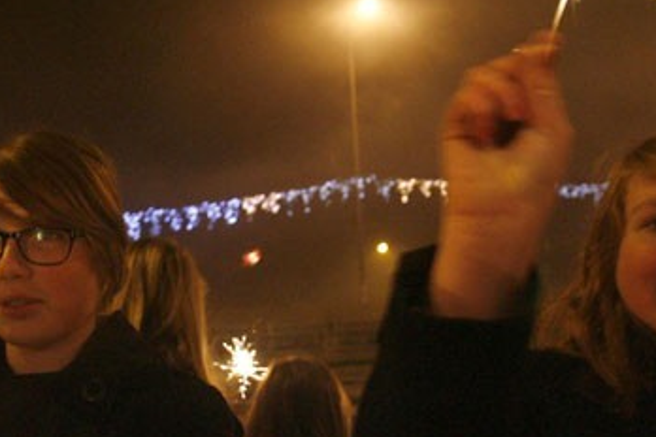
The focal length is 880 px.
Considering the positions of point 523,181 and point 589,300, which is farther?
point 589,300

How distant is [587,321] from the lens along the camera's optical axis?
2.08 m

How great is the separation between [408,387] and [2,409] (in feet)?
3.26

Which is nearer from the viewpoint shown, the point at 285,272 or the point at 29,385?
the point at 29,385

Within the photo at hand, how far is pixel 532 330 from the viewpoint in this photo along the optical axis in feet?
4.93

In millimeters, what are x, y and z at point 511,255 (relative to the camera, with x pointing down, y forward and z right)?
(61, 1466, 288)

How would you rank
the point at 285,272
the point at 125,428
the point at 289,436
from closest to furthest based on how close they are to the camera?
the point at 125,428, the point at 289,436, the point at 285,272

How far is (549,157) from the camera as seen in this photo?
1.48 metres

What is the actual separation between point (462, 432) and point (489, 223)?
0.35 meters

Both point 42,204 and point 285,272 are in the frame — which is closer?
point 42,204

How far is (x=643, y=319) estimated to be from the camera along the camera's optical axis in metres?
1.96

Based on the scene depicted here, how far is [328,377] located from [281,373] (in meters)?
0.18

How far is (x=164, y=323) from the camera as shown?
301 cm

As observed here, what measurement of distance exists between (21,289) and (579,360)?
1249mm

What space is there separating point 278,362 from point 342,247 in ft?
175

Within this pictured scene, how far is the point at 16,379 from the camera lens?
6.53 ft

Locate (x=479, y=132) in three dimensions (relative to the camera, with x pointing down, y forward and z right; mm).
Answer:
(-138, 1510, 242)

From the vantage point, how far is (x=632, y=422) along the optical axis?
1791mm

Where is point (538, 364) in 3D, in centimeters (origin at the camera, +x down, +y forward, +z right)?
(31, 193, 44)

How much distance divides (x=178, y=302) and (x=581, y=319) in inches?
57.9

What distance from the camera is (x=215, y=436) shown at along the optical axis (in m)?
2.00

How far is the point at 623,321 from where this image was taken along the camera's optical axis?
201cm

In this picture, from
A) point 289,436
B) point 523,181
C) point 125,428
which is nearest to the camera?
point 523,181
